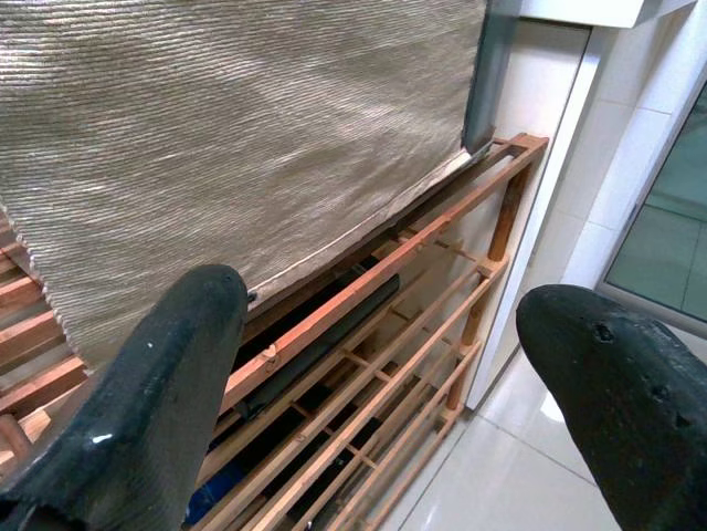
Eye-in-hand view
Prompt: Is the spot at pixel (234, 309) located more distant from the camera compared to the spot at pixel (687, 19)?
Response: Nope

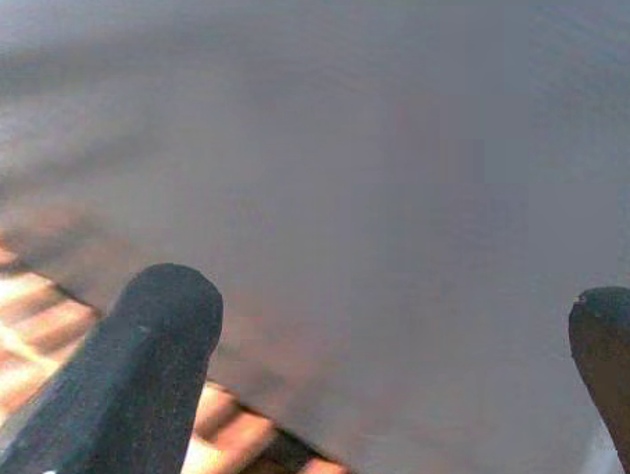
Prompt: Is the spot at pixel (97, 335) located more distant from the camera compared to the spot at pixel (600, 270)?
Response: Nope

